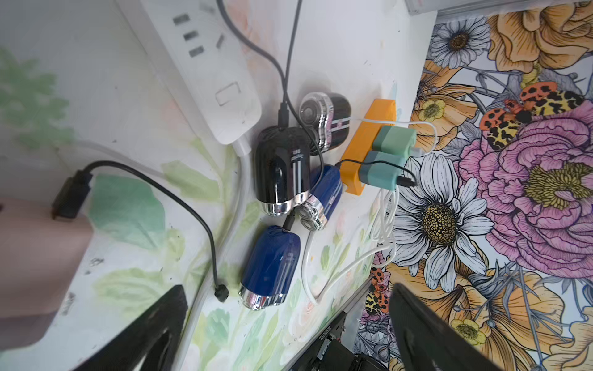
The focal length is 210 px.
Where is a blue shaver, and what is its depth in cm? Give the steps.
Position in the image: (272, 266)
Endpoints: (247, 261), (293, 277)
Span in pixels = √((293 - 247)² + (277 - 261)²) = 49 px
Physical span ≈ 4.8 cm
Distance = focal length · physical span / span in pixels = 210 · 4.8 / 49 = 20.6 cm
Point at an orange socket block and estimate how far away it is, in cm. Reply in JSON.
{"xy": [365, 141], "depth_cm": 30.4}
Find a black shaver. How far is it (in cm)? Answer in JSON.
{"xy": [282, 170], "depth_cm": 17.0}
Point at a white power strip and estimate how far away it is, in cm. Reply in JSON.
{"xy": [205, 64], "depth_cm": 10.8}
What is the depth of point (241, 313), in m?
0.21
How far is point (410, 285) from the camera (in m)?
0.61
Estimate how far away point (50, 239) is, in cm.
8.6
